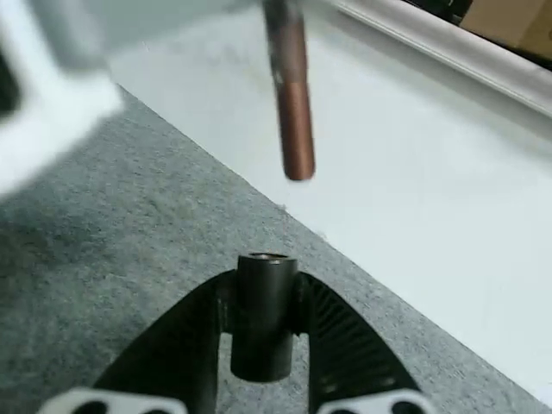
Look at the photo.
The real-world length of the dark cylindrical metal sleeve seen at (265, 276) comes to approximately 3.8 centimetres.
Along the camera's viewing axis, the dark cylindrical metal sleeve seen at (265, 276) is 11.7 centimetres out.
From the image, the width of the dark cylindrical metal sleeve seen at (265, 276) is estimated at 1.6 centimetres.
